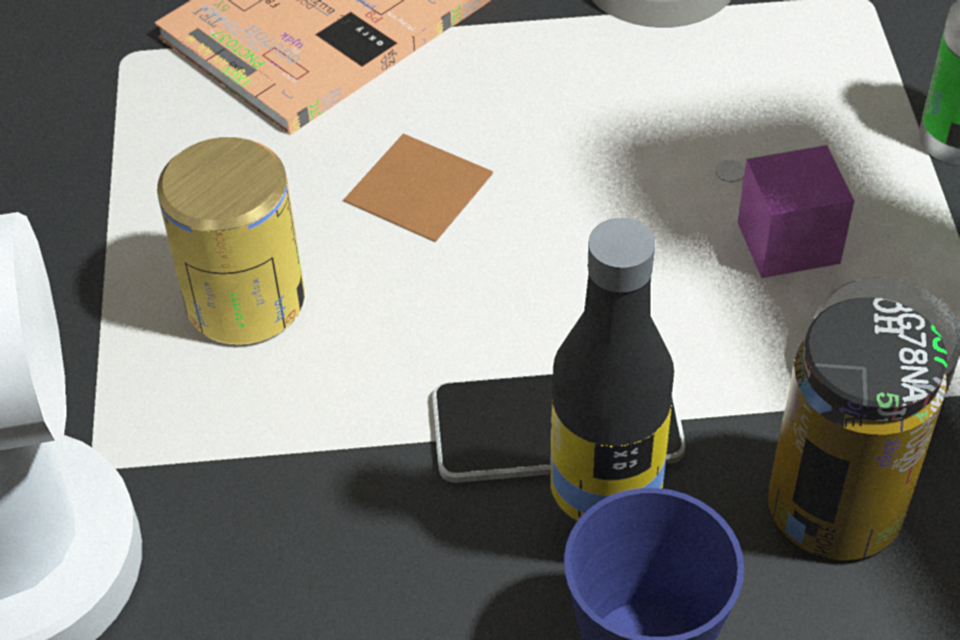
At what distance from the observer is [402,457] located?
95.4 cm

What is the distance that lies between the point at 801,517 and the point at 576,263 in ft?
0.787

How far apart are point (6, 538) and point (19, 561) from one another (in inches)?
0.89

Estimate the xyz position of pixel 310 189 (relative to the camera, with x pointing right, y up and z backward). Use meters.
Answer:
(-0.111, 0.086, -1.090)

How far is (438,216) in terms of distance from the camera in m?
1.069

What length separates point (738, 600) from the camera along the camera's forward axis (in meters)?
0.890

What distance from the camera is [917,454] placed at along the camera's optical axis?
2.745 ft

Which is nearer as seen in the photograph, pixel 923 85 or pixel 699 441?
pixel 699 441

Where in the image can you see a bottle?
[610,382]

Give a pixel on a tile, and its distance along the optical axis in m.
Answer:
(418, 187), 1.086 m

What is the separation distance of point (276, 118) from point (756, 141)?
1.062 ft

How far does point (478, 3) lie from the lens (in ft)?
3.929

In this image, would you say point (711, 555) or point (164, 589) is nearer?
point (711, 555)

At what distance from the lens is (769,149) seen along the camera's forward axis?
110.4 cm

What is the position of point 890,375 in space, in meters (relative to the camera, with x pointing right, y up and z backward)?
(0.199, -0.027, -0.805)

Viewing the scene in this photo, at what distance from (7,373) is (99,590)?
0.187 meters

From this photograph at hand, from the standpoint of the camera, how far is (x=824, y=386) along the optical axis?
80.5cm

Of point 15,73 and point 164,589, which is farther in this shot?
point 15,73

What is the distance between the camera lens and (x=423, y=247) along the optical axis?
3.463 ft
